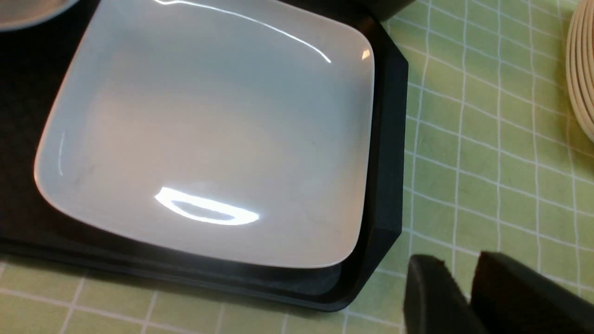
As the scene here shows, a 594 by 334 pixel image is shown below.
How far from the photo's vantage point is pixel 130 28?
0.352m

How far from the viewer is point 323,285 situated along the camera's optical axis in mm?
331

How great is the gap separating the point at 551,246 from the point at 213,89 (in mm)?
360

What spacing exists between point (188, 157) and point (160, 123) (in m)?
0.035

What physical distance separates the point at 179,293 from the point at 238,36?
228mm

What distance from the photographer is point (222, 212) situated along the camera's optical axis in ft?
1.074

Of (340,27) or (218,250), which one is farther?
(340,27)

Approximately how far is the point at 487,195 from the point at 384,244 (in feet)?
0.483

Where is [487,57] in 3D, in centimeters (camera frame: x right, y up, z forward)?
(21.0, 13.6, 49.1)

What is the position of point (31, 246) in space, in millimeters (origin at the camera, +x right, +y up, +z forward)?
(-182, -48, 281)

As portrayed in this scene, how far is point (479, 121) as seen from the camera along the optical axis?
45.1 centimetres

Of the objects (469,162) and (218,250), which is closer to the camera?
(218,250)

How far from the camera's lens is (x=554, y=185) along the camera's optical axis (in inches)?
17.79

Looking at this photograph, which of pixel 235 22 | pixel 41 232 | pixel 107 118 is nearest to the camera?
pixel 41 232

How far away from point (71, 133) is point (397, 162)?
257mm

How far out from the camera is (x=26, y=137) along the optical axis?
302 millimetres

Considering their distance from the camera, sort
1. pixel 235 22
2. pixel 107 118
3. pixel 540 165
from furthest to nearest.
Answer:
pixel 540 165 > pixel 235 22 > pixel 107 118

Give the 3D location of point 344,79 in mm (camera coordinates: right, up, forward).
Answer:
(37, 92, 403)

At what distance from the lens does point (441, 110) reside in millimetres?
441

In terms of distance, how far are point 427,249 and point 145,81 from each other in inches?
11.08

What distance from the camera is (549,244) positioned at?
1.389 ft

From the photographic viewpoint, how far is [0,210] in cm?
28.1

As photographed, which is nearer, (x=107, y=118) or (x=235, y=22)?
(x=107, y=118)
